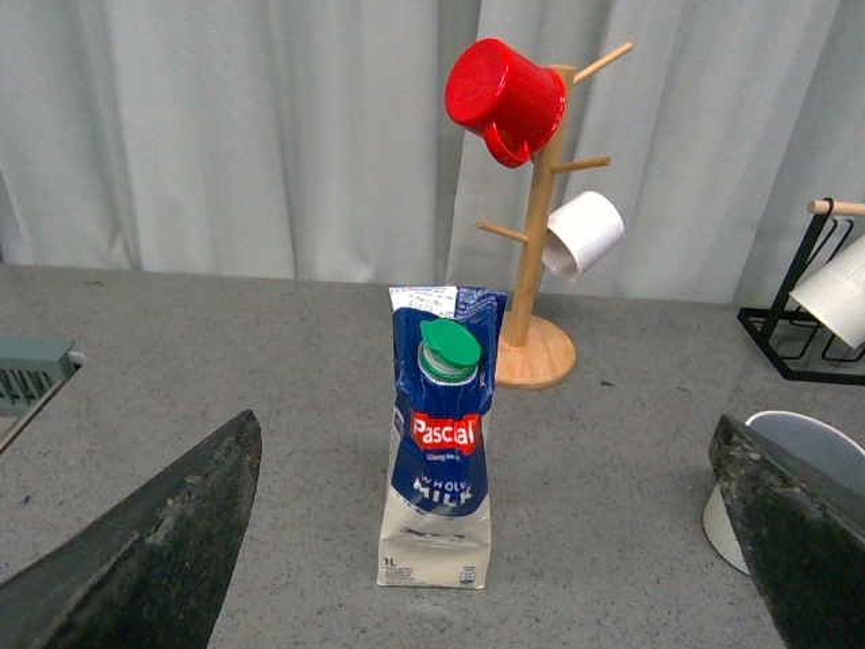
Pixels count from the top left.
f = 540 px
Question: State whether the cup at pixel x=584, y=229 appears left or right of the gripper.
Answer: Right

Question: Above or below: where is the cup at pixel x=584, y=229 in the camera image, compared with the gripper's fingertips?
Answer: Above

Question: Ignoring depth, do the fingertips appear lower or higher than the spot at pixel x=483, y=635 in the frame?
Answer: Higher

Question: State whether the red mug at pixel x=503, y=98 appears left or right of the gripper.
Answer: Right

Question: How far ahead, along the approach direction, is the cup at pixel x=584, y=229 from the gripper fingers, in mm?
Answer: Approximately 414 millimeters

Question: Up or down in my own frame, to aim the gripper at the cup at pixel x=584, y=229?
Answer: Down

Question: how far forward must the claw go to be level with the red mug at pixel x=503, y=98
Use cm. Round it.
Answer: Approximately 34 centimeters

